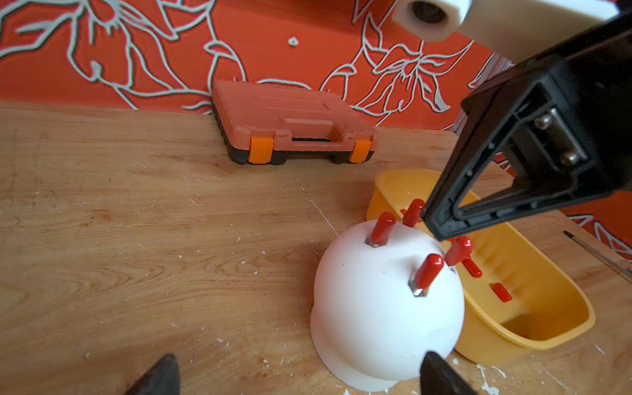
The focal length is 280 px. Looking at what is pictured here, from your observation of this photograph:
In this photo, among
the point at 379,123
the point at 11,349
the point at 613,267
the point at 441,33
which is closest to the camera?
the point at 441,33

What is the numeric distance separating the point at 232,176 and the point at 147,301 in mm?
203

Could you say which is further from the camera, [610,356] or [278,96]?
[278,96]

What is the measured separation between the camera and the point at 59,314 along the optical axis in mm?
209

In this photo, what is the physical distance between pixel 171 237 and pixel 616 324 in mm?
580

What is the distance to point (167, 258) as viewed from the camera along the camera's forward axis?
274mm

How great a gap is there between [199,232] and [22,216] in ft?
0.545

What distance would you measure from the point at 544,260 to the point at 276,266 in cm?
31.3

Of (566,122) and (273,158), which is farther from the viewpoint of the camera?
(273,158)

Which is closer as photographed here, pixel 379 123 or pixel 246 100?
pixel 246 100

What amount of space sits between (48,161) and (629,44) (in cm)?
48.4

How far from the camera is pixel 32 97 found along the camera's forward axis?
41.2 cm

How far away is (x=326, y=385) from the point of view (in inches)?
9.15

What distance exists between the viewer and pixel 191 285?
26.1 centimetres

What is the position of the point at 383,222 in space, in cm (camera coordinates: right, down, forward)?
(4.6, 1.6, 20.1)

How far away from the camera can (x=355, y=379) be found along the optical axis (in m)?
0.228

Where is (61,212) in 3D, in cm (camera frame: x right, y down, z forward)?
(-26.3, 1.4, 27.6)

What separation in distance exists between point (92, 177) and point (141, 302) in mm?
185

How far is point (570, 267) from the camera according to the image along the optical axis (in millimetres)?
482

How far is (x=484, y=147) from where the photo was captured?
0.149 meters

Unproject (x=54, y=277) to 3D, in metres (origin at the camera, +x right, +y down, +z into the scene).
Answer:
(-0.225, 0.065, 0.228)

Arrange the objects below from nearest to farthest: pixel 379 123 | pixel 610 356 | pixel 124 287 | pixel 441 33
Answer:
1. pixel 441 33
2. pixel 124 287
3. pixel 610 356
4. pixel 379 123

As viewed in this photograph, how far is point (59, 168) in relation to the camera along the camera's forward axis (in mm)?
319
